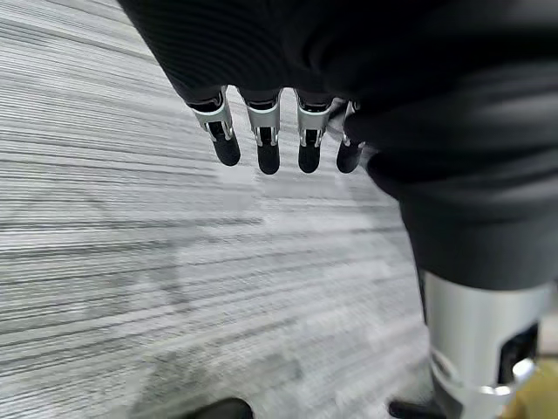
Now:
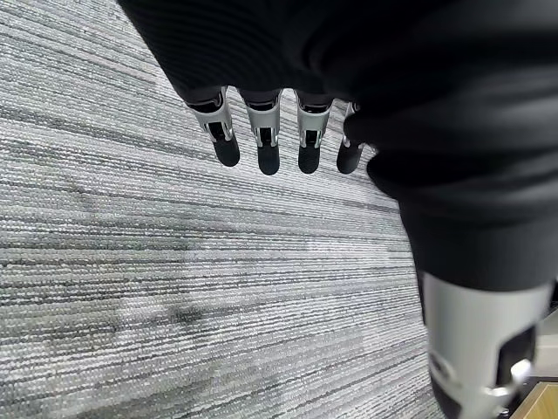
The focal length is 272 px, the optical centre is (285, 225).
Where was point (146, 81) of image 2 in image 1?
[206, 175]
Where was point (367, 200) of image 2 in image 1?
[369, 225]
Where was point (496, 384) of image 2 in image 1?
on the gripper
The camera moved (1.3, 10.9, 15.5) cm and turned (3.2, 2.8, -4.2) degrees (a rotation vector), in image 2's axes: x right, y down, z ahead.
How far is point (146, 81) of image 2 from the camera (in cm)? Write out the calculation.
Match in image 1: (206, 175)
Lens distortion: small
Corrected for the turn = (206, 175) rotated by (-3.2, -2.8, 4.2) degrees = (196, 184)
Parallax in y = 184 − 81 = 103 px
Pixels from centre = 184 − 225 = -41 px
Depth = (focal length × move down − pixels from centre × move ahead) / parallax = (272 × 10.9 − (-41) × 15.5) / 103 = (2964.8 − (-635.5)) / 103 = 3600.3 / 103 = 35.0 cm
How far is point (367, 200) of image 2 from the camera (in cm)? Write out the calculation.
Match in image 1: (369, 225)
Lens distortion: small
Corrected for the turn = (369, 225) rotated by (-3.2, -2.8, 4.2) degrees = (354, 246)
Parallax in y = 246 − 200 = 46 px
Pixels from centre = 246 − 225 = 21 px
Depth = (focal length × move down − pixels from centre × move ahead) / parallax = (272 × 10.9 − 21 × 15.5) / 46 = (2964.8 − 325.5) / 46 = 2639.3 / 46 = 57.4 cm
